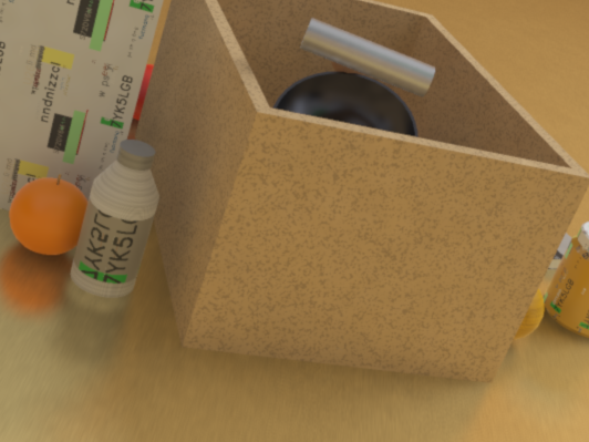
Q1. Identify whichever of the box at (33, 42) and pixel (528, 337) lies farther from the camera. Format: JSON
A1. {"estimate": "pixel (528, 337)"}

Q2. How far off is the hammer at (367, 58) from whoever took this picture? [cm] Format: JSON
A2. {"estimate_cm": 85.1}

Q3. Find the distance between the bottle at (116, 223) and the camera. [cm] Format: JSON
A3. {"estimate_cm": 86.6}

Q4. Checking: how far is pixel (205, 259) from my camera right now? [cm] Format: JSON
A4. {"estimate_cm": 84.5}

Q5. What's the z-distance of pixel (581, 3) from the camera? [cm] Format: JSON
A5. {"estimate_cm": 280.1}

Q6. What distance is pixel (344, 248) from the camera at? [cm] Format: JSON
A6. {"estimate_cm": 85.8}

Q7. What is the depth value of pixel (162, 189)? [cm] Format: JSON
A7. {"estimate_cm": 103.0}

